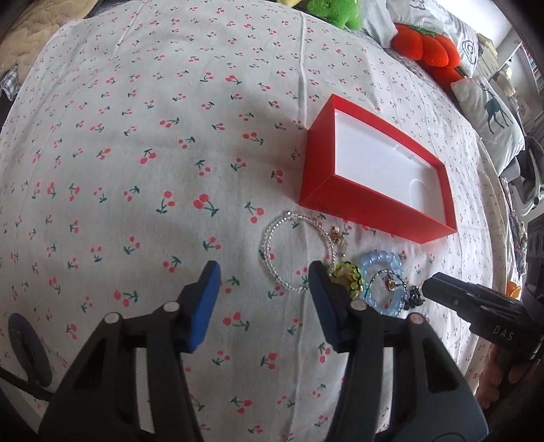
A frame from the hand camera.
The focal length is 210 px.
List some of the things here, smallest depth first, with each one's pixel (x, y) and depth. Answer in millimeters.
red box: [360, 168], 163 mm
blue bead bracelet: [392, 308], 164 mm
clear bead bracelet: [289, 216], 166 mm

